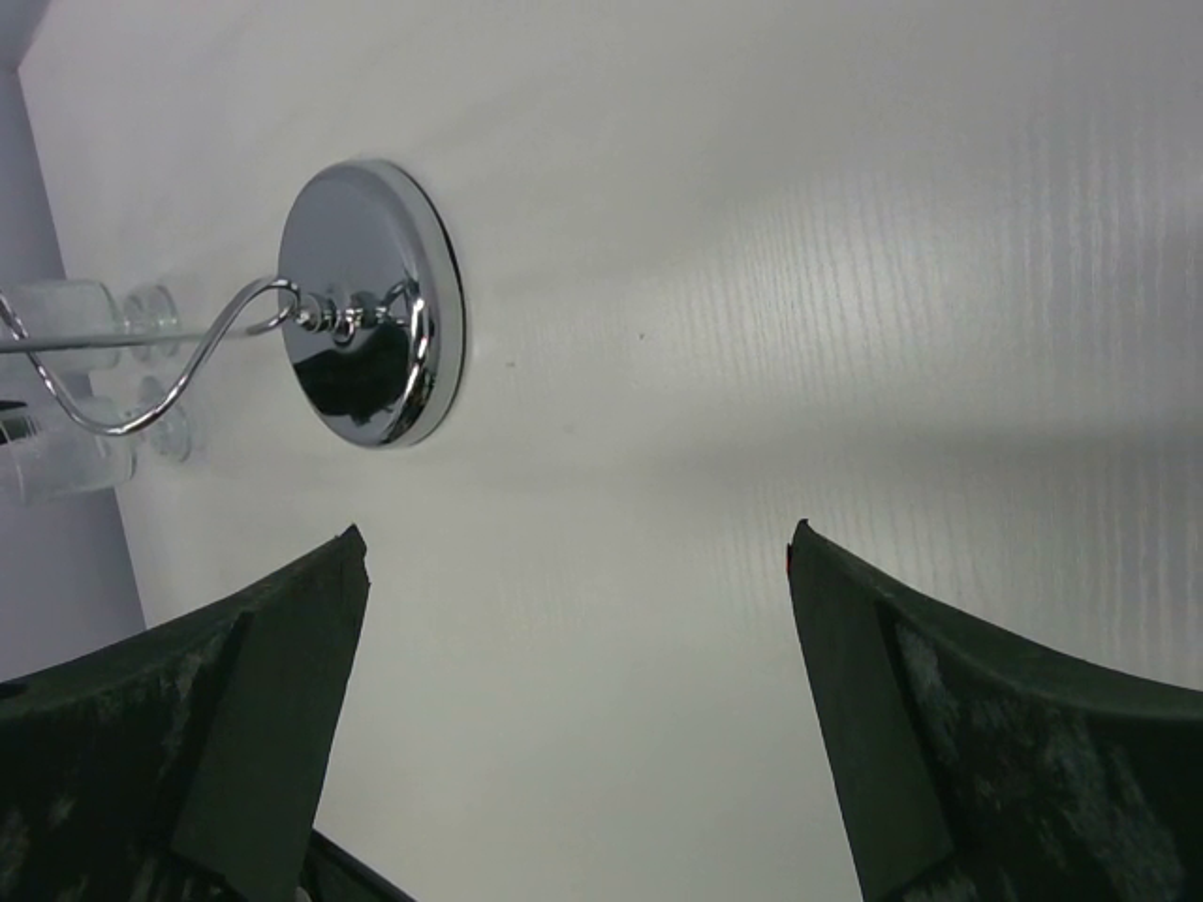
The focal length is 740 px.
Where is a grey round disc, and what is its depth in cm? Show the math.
Position in the image: (365, 235)
Edges: (363, 163), (381, 444)
Size in pixels = sqrt((381 - 363)^2 + (444 - 163)^2) = 282 px
Physical size ≈ 13.8 cm
Depth = focal length * physical size / size in pixels = 740 * 13.8 / 282 = 36.2 cm
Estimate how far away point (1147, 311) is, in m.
0.177
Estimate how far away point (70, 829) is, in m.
0.068
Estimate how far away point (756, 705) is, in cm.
27.6
